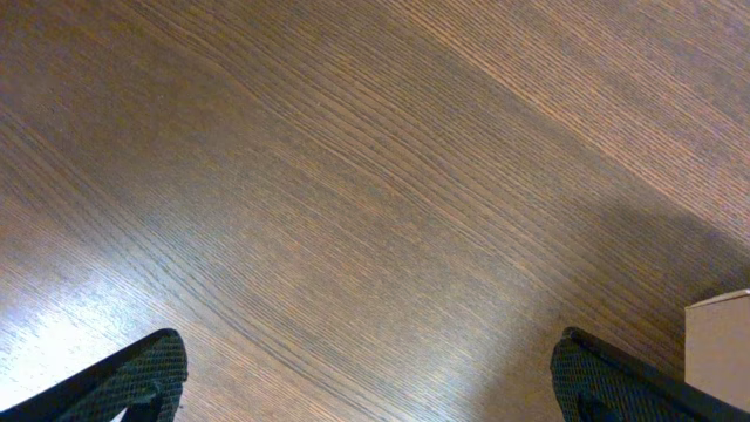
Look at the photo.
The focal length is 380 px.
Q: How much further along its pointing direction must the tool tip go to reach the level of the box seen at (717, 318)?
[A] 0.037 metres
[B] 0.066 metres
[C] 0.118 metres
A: C
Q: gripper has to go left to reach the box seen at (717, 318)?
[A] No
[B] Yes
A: A
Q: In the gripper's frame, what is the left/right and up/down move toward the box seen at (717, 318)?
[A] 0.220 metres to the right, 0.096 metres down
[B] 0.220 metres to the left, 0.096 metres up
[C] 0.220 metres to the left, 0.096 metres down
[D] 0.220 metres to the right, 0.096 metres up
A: A
